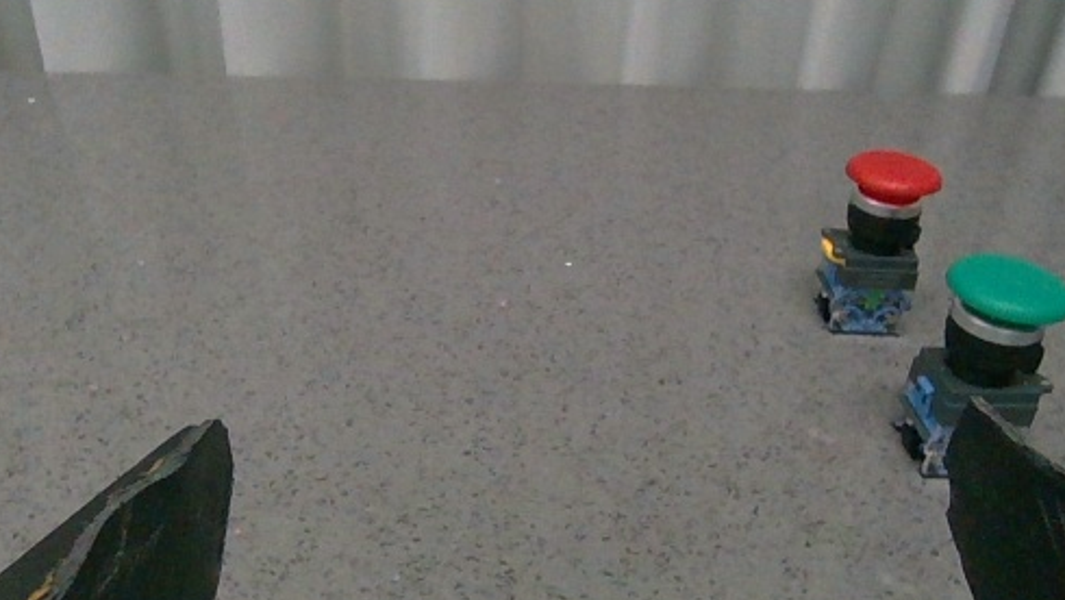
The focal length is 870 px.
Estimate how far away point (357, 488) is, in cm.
30.2
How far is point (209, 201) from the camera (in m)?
0.500
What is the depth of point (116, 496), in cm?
8.1
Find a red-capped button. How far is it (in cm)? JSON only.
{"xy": [894, 179], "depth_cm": 35.4}
